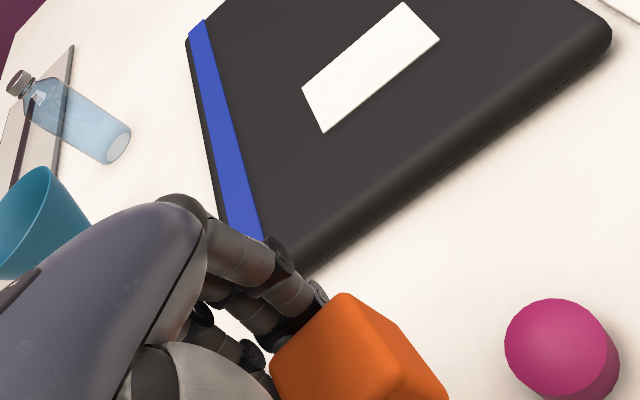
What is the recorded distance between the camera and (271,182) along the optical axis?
0.381 metres

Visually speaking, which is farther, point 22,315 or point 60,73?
point 60,73

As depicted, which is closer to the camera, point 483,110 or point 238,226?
point 483,110

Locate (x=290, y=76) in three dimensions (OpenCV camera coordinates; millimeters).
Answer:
(-25, -103, 436)

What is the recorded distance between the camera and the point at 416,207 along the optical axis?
0.322 metres

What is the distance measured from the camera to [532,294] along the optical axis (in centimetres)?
25.4

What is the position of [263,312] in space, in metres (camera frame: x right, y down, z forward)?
(-0.021, 0.041, 0.193)

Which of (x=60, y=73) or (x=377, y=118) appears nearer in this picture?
(x=377, y=118)

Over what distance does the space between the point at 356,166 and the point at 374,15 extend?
141mm

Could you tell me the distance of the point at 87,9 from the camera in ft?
3.555

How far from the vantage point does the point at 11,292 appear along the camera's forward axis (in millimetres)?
97

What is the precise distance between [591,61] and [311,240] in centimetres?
19.0

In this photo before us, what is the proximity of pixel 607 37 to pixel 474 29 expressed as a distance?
0.257 ft

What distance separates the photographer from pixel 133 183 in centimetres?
56.9

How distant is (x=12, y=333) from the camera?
0.083 m

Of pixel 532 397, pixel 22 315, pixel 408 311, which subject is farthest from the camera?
pixel 408 311

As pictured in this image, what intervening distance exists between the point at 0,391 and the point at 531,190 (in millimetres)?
263

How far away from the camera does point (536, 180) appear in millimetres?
282

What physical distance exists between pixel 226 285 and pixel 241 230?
0.191m

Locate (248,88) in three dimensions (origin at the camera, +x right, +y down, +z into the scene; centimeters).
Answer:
(-6.4, -10.0, 46.9)

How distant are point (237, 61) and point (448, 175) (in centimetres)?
27.3

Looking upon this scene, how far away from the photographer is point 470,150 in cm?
31.0

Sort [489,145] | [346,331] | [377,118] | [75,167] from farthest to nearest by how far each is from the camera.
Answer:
[75,167] > [377,118] > [489,145] > [346,331]
